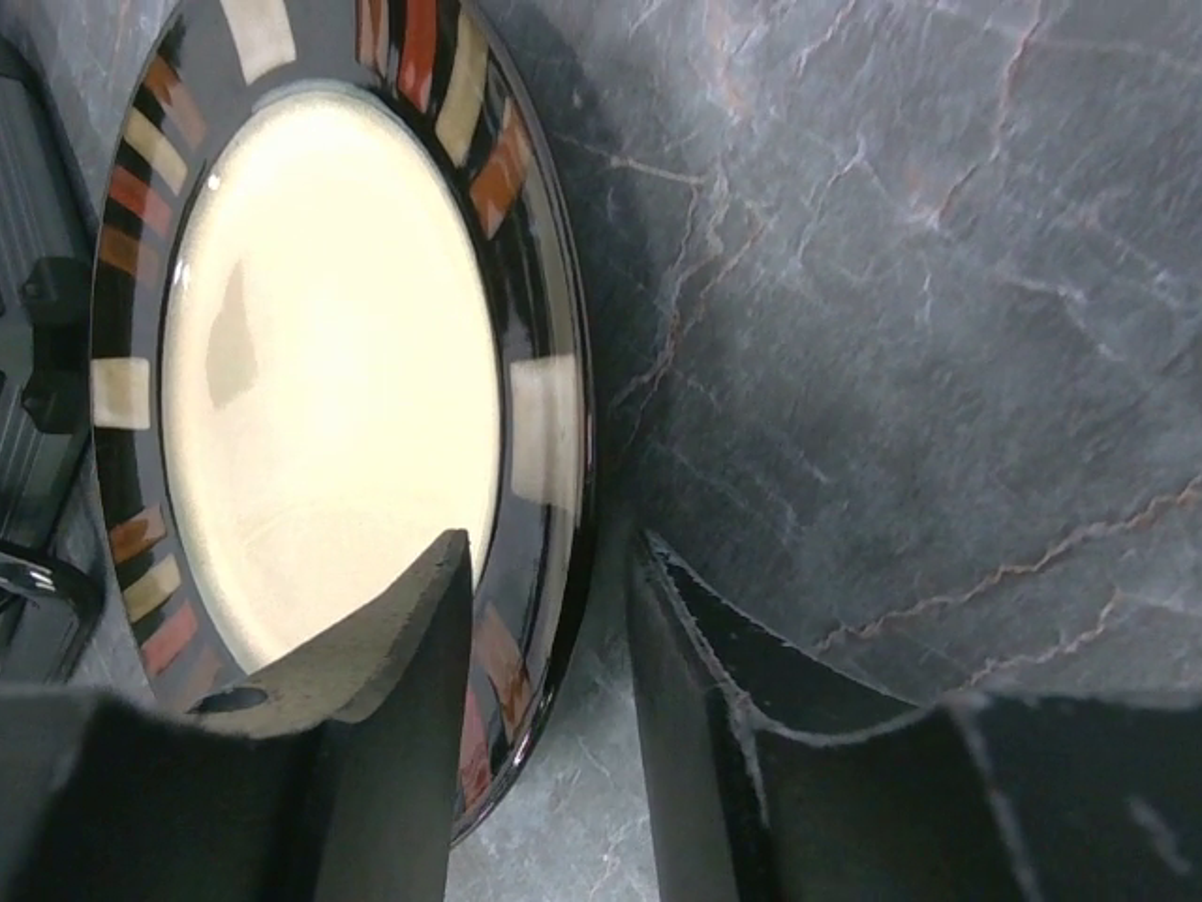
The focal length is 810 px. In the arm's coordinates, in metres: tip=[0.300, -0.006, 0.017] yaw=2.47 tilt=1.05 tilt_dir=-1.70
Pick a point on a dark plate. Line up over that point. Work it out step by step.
Dark plate: at (406, 47)
Where the gripper would land: (550, 544)
Error right in the image ≈ -0.032 m
Error up in the image ≈ 0.097 m
Image right, in the arm's axes = (cos(yaw), sin(yaw)) = (cos(2.47), sin(2.47)) = (-0.783, 0.622)
Image up, in the arm's axes = (-sin(yaw), cos(yaw)) = (-0.622, -0.783)
Move = error right · image right + error up · image up = -0.032 · (-0.783, 0.622) + 0.097 · (-0.622, -0.783) = (-0.035, -0.096) m
New position = tip + move = (0.300, -0.006) + (-0.035, -0.096) = (0.265, -0.102) m
Length of the move = √((-0.035)² + (-0.096)²) = 0.102 m
Already lined up (within 0.02 m)? 0.102 ≥ 0.02, so no
